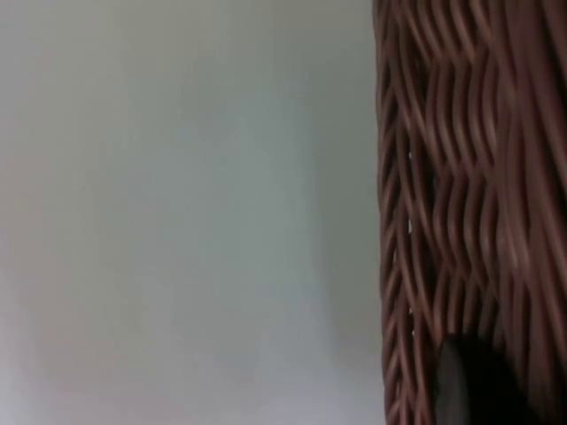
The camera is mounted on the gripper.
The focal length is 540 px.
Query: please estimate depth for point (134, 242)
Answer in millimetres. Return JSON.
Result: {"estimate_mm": 243}
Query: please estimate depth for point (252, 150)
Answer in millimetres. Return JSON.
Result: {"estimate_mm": 265}
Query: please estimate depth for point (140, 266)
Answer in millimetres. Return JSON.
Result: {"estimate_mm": 245}
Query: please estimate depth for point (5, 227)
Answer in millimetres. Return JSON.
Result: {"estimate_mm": 221}
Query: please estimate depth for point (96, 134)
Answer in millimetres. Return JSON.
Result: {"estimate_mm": 234}
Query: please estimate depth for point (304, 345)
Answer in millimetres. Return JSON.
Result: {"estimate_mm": 284}
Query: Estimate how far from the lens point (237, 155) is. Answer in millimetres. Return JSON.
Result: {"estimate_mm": 262}
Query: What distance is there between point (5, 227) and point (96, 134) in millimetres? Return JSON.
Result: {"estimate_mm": 53}
